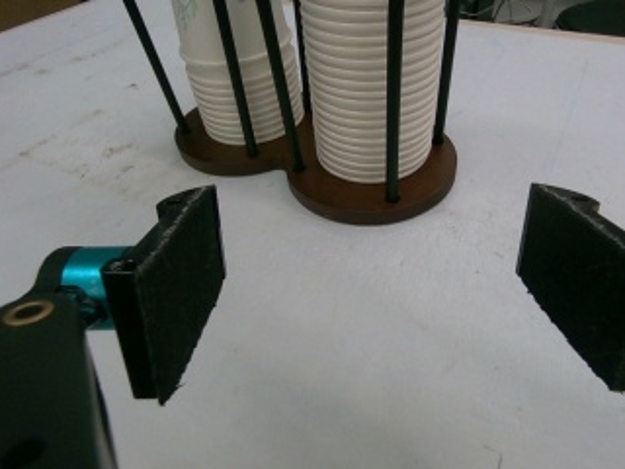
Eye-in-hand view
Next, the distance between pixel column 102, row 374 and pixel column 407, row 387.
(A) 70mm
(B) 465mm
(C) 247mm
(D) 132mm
(D) 132mm
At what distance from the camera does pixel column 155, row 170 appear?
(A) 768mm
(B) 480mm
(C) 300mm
(C) 300mm
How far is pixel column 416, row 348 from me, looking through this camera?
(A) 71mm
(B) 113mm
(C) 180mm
(C) 180mm
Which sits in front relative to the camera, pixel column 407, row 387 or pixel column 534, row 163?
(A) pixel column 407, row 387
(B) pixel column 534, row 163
(A) pixel column 407, row 387
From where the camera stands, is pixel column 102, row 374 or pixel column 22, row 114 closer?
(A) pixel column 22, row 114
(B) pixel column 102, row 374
(B) pixel column 102, row 374
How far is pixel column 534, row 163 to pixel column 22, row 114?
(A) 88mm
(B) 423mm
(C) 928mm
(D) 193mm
(B) 423mm
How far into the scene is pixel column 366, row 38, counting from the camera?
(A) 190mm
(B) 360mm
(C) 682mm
(A) 190mm
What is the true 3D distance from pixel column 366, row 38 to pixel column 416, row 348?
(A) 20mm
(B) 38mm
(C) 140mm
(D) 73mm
(C) 140mm
